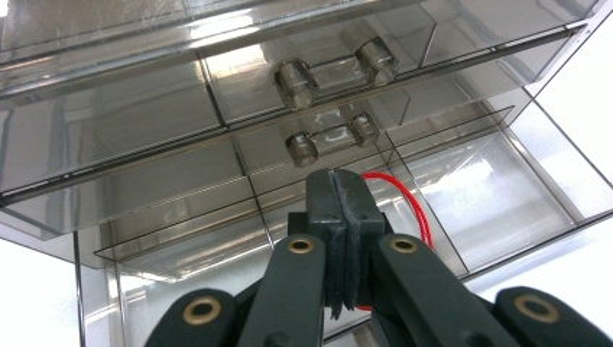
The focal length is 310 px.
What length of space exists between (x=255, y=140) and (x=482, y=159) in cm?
13.3

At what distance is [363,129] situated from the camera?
4.67 inches

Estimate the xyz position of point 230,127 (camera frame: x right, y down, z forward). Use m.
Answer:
(-0.025, -0.015, 0.102)

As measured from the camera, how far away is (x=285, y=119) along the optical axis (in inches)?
4.22

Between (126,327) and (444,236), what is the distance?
15.2 cm

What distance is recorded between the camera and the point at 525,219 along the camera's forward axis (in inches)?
6.25

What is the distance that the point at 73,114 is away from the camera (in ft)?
0.25

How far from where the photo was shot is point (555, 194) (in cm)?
16.5

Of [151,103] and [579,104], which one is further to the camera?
[579,104]

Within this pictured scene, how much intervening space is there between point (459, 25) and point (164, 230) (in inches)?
6.02

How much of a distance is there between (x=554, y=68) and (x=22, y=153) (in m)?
0.21

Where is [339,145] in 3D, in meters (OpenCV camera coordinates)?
(0.012, -0.011, 0.121)

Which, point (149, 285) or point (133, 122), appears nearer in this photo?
point (133, 122)

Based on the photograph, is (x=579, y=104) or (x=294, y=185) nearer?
(x=294, y=185)

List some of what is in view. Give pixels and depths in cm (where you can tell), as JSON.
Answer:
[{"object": "red wire", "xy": [409, 198]}, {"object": "lowest drawer", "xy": [499, 195], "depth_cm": 16.5}, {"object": "handle", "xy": [333, 136], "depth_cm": 12.0}]

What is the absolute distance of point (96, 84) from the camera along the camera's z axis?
0.238ft

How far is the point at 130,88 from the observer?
0.08 metres

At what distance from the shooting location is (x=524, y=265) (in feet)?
0.49
